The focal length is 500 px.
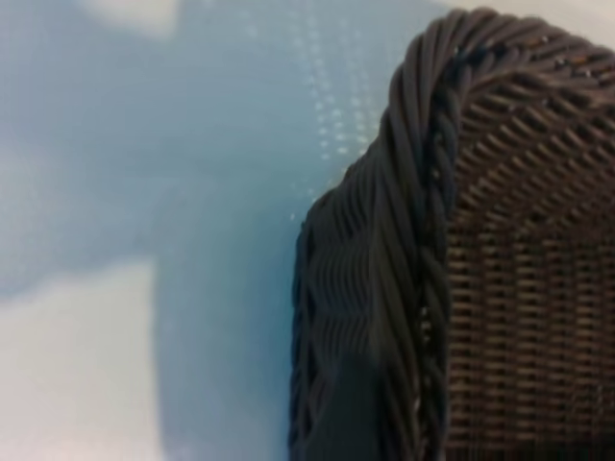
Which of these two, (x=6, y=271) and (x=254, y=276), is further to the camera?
(x=254, y=276)

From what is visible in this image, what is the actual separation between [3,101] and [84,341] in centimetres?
9.8

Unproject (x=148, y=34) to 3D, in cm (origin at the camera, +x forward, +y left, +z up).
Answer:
(21.5, 7.1, 7.9)

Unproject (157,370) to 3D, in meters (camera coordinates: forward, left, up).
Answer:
(0.218, 0.068, -0.067)

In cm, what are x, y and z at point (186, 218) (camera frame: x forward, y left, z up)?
(22.3, 5.7, 0.0)

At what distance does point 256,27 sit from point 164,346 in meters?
0.156

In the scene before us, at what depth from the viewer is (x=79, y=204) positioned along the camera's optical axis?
0.656ft

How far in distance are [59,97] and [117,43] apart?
0.109ft

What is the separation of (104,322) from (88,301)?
0.44 inches

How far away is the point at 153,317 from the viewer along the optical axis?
0.216 metres

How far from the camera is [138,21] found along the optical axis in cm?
21.3

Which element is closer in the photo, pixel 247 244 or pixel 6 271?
pixel 6 271

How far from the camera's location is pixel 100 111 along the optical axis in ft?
0.672

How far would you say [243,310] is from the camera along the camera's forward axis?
237mm

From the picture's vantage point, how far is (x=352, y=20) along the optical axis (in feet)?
0.889

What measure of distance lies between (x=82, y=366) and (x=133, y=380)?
22 mm

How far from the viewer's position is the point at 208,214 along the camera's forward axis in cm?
22.9

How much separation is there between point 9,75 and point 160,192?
70 mm

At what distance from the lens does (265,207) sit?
9.60 inches

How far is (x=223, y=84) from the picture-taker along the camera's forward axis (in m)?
0.233
